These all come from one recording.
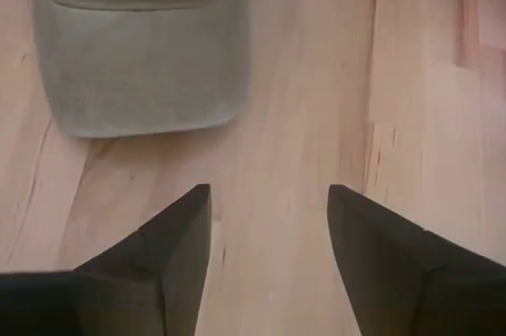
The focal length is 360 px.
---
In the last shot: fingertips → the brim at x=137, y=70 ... 136mm.
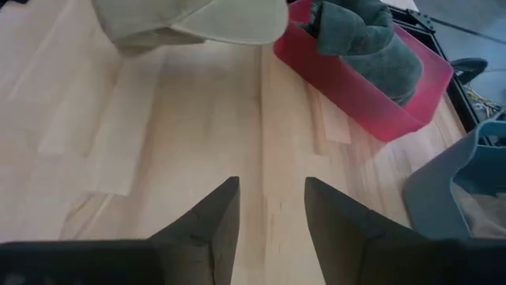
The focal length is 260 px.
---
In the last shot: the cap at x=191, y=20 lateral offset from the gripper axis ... 62mm to the left.
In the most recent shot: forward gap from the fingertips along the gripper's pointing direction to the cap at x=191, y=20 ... 144mm.
